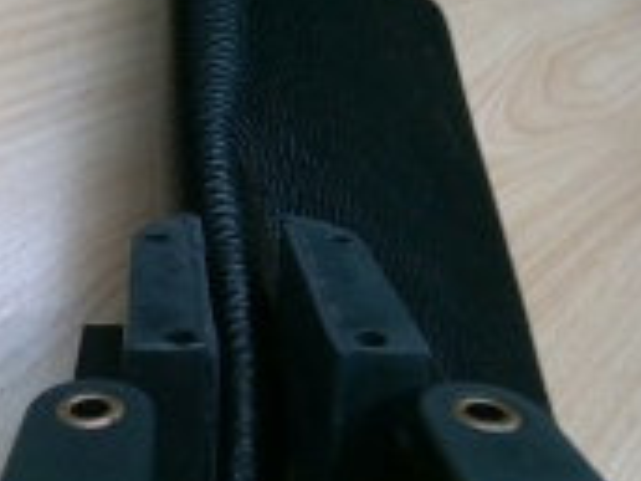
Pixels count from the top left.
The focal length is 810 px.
- camera range to point 445,124: 20.8 cm
- dist point 385,296 to point 314,378: 1.2 cm
- d(point 210,326, point 385,389): 1.8 cm
